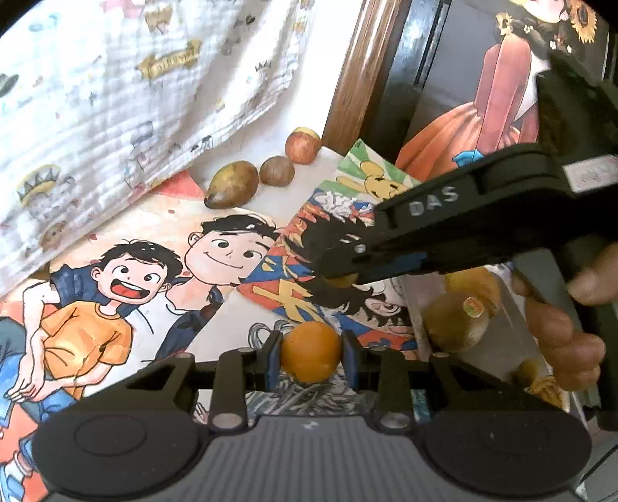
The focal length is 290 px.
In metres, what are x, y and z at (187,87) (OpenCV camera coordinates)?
(-0.112, -0.162, 0.203)

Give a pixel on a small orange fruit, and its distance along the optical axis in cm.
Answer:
[310,350], 12.6 cm

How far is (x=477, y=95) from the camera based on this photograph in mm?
598

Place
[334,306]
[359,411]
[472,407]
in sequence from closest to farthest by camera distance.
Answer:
[472,407] → [359,411] → [334,306]

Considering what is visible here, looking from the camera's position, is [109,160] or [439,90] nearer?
[109,160]

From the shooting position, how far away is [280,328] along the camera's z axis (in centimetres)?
19.9

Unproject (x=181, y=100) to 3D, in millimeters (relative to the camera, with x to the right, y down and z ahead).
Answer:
(-117, -150, 207)

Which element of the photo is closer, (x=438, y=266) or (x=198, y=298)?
(x=438, y=266)

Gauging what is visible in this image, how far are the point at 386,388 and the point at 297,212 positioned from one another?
0.948 feet

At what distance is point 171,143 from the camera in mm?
233

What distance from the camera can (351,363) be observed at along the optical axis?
110 mm

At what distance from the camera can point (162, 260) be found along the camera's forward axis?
22.5cm

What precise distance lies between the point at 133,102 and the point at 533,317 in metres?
0.28

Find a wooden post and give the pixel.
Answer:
[355,73]

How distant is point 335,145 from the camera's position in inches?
22.79

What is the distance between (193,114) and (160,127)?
5.7cm

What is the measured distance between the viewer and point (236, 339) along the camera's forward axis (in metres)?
0.18

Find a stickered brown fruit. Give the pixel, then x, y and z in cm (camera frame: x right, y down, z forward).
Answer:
(458,323), at (11.6, 4.4, 20.3)

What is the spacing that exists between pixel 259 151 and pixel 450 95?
1.867 ft

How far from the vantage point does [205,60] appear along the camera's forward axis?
20.1 cm
